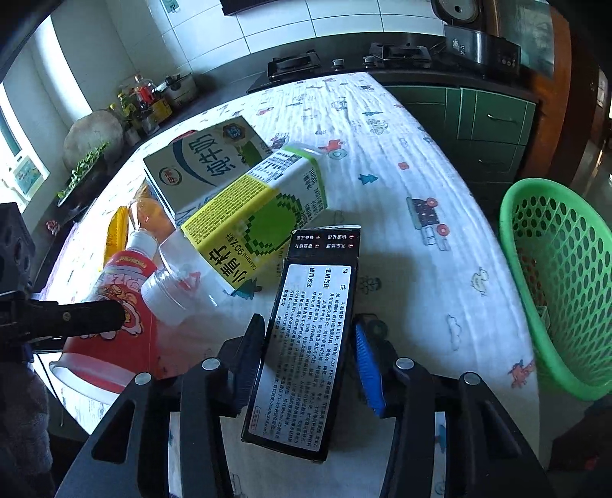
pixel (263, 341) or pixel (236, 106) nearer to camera pixel (263, 341)
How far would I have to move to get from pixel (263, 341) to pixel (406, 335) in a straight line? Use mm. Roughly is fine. 81 millimetres
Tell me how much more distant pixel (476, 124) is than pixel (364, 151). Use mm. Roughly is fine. 329 millimetres
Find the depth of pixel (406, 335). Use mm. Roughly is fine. 124 millimetres
